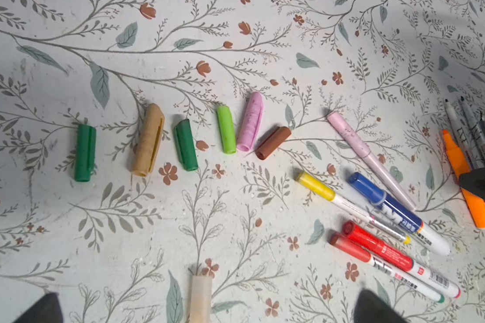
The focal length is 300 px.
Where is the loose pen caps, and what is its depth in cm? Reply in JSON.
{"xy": [185, 145], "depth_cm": 25.2}
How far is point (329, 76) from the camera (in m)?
0.350
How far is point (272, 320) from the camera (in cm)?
24.4
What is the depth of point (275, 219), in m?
0.272
